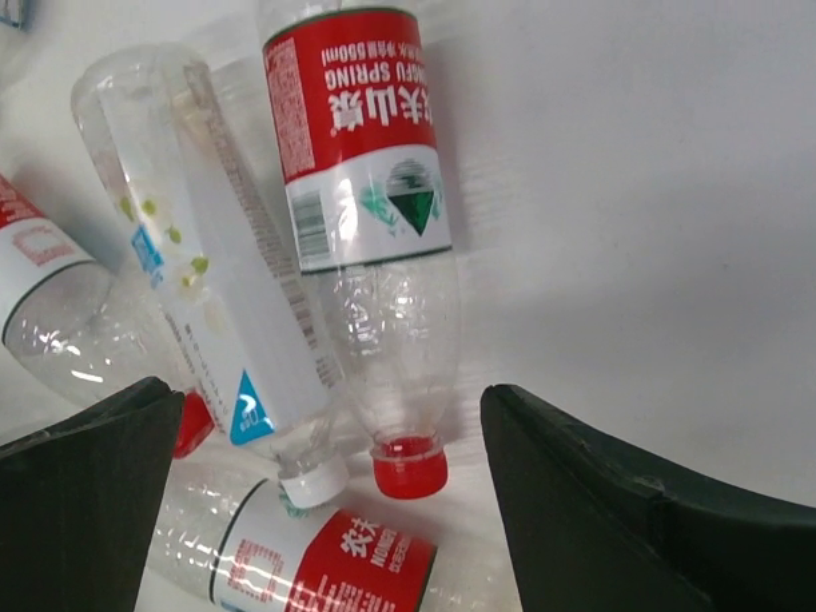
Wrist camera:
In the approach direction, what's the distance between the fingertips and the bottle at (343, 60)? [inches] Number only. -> 4.7
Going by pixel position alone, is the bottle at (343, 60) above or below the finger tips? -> above
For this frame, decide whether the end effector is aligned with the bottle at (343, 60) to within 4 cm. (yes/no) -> yes
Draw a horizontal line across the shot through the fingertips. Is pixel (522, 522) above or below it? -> below
